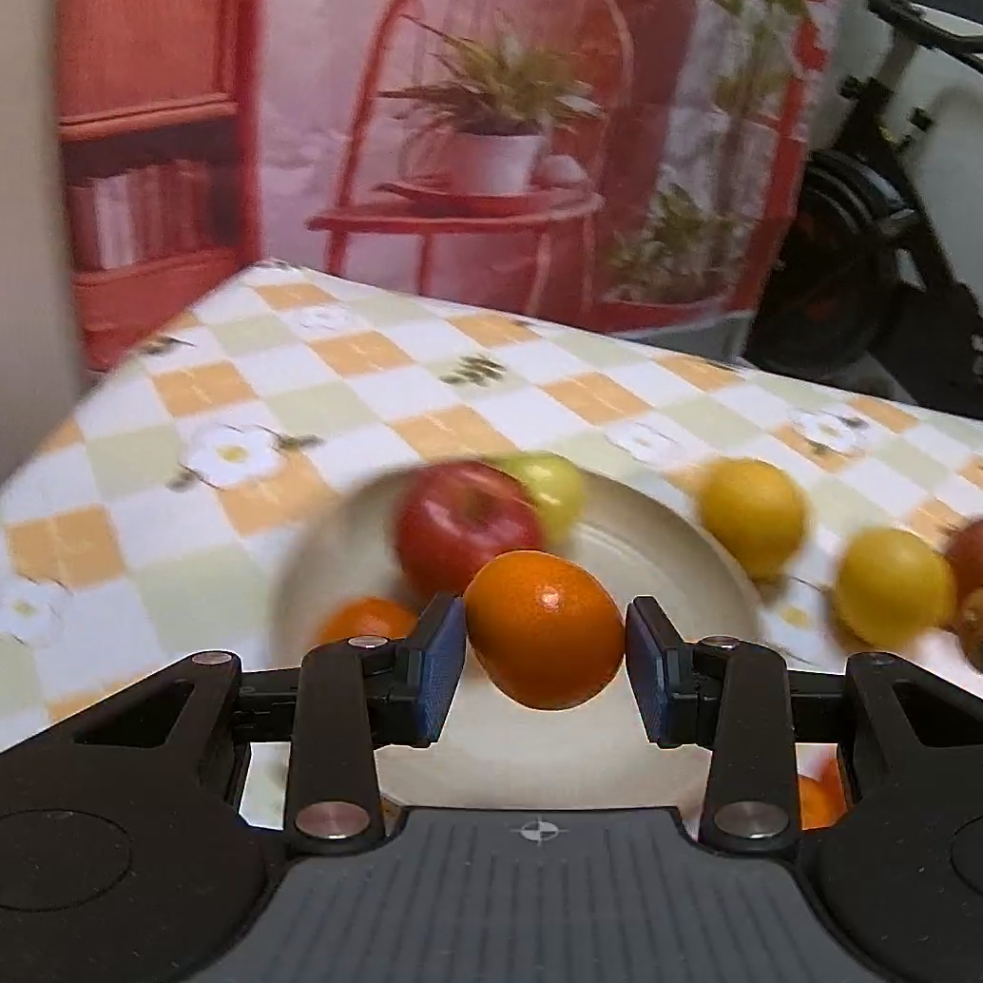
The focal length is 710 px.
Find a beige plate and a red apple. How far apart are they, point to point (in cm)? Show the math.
Beige plate: at (499, 755), depth ≈ 23.8 cm
Red apple: at (462, 514), depth ≈ 26.0 cm
Difference in the image plane ≈ 8.7 cm
Depth difference = 26.0 − 23.8 = 2.2 cm
Distance = √(difference in the image plane² + depth difference²) = √(8.7² + 2.2²) = 9.0 cm
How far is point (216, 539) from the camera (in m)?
0.303
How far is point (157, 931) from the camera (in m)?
0.040
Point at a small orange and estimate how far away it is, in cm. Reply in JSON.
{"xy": [362, 617], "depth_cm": 24.0}
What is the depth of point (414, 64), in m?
0.731
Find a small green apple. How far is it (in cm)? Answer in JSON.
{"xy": [557, 489], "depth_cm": 31.4}
